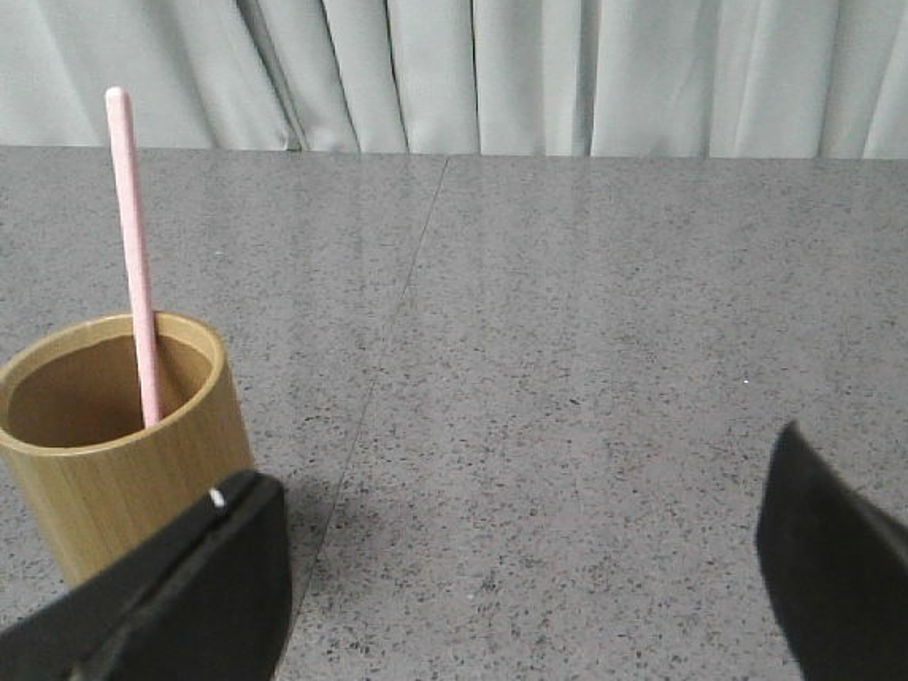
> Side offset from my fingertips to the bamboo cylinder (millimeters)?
Left 137 millimetres.
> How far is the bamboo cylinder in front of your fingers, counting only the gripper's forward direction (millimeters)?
Roughly 128 millimetres.
